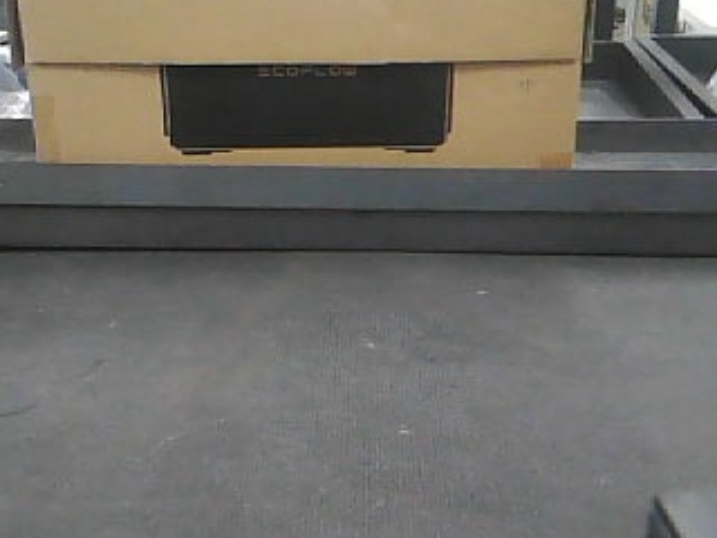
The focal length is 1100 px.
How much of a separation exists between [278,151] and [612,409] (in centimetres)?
35.4

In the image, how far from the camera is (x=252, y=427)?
26.63 inches

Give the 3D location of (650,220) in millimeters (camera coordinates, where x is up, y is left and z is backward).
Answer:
(39, -234, -906)

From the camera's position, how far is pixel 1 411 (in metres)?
0.693

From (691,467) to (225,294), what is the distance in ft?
1.190

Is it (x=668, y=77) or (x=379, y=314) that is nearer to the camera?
(x=379, y=314)

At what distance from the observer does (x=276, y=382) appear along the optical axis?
2.384ft

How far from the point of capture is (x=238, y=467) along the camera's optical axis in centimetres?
63.8

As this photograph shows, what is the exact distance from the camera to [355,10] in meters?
0.862

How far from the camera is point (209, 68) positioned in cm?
87.9

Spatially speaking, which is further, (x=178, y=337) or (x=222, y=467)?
(x=178, y=337)

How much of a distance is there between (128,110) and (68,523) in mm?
402

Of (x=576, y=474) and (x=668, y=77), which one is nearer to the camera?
(x=576, y=474)

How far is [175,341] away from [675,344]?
0.347m

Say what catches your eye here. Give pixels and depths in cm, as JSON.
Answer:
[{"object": "cardboard box", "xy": [301, 25], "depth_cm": 86.5}]

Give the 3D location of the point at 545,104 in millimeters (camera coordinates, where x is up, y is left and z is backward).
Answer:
(134, -151, -907)

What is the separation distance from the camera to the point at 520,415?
0.692 m

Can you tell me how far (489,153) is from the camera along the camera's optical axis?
0.918m
